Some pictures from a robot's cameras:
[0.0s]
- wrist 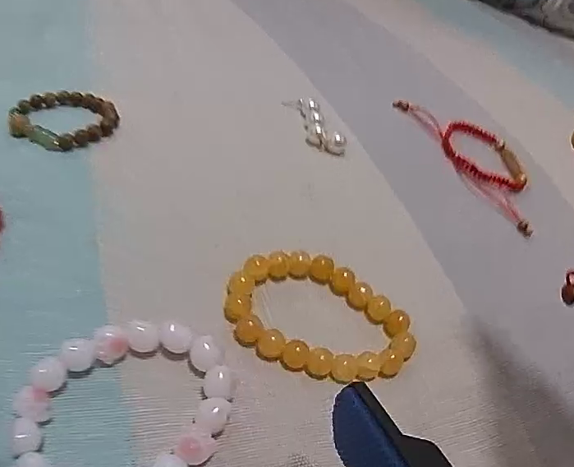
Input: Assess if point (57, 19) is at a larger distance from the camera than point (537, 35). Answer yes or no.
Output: no
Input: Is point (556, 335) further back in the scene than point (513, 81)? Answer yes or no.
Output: no
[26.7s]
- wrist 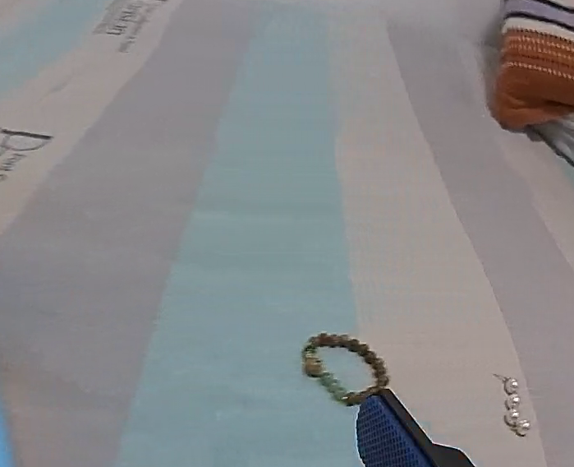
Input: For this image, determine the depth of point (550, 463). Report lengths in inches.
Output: That's 12 inches.
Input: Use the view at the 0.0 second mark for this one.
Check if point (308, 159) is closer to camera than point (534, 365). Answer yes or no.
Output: no
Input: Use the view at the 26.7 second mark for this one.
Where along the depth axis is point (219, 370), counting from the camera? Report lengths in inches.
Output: The depth is 13 inches.
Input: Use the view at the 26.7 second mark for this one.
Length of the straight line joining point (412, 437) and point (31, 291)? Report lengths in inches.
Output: That's roughly 12 inches.
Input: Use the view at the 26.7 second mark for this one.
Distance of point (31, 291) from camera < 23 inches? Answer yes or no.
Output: yes
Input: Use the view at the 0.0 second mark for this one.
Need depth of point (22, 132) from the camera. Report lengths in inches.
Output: Estimated at 9 inches.
